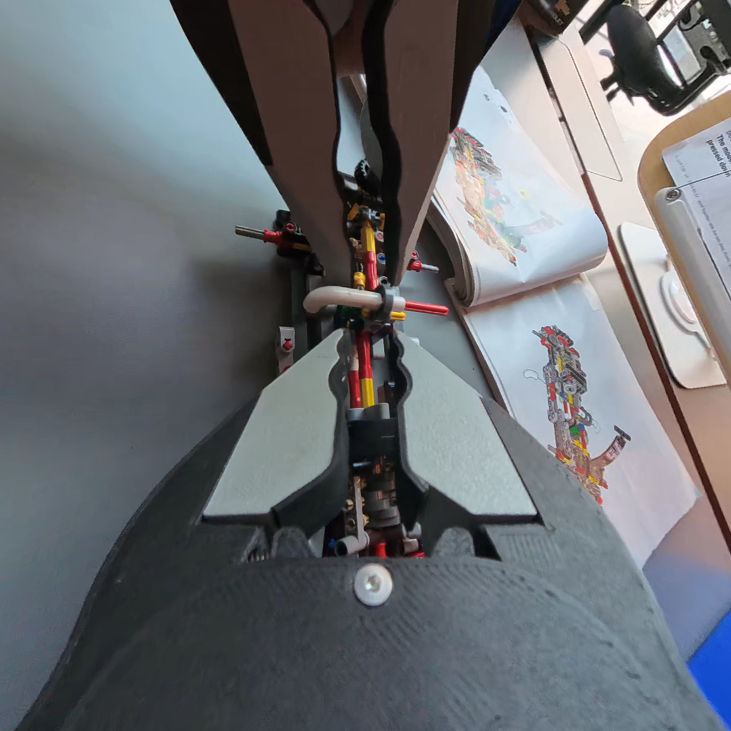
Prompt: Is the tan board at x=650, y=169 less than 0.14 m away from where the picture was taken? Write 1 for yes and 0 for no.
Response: 0

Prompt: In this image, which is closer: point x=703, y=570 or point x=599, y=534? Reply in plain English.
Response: Of point x=599, y=534 and point x=703, y=570, the one nearer the lens is point x=599, y=534.

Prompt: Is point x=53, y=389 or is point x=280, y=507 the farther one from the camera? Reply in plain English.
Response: Ranking point x=53, y=389 and point x=280, y=507 by depth, the farther comes out as point x=53, y=389.

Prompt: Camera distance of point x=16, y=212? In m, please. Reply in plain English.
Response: Measured from the camera, point x=16, y=212 is 0.151 m away.

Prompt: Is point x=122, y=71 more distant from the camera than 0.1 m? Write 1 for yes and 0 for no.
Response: 1

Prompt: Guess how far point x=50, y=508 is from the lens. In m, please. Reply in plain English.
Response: The distance between the lens and point x=50, y=508 is 0.130 m.

